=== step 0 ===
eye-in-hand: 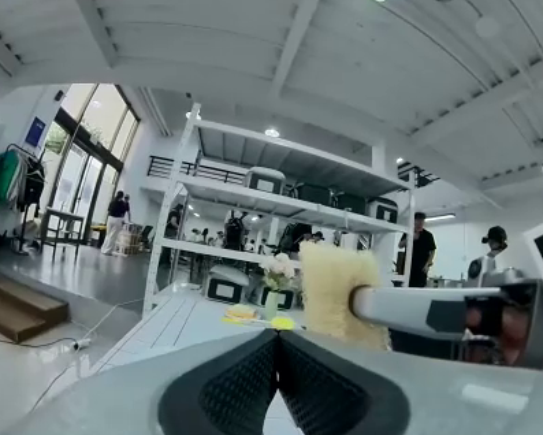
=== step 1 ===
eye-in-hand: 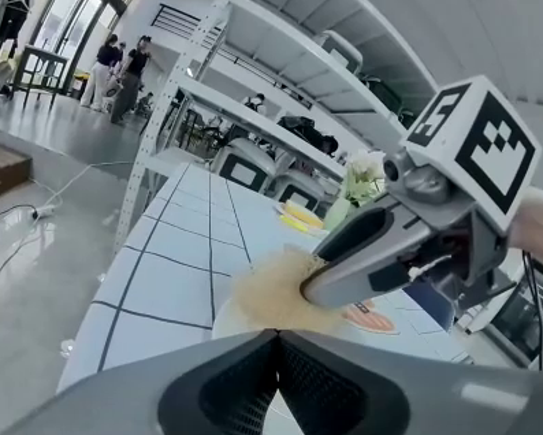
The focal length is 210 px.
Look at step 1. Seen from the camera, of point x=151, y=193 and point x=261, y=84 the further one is point x=261, y=84.
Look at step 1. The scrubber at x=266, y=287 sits 0.15 m from the camera.
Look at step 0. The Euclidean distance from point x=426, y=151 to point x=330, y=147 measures 2.88 m.
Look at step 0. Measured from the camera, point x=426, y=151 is 2.56 m away.
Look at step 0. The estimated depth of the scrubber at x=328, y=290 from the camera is 0.14 m.
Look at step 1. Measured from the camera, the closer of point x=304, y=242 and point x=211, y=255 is point x=211, y=255.
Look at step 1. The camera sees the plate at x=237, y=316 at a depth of 0.15 m.
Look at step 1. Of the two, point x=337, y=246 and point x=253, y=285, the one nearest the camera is point x=253, y=285.
